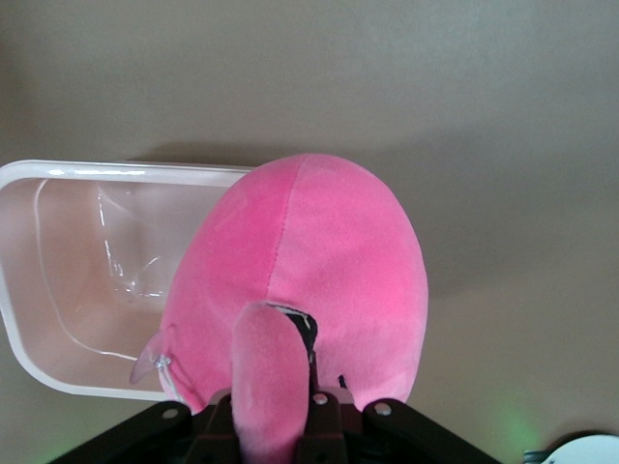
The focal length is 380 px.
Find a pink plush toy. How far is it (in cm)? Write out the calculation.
Position in the image: (308, 236)
Endpoints: (161, 374), (416, 239)
Size in the image = sqrt((416 - 161)^2 + (374 - 239)^2) = 289 px
Actual size ≈ 13.9 cm
Distance = focal length * actual size / size in the image = 380 * 13.9 / 289 = 18.3 cm
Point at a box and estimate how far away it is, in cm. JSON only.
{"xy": [95, 234], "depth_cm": 45.5}
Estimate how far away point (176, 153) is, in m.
0.42
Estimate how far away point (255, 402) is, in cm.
10.0
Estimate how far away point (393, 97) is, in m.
0.40
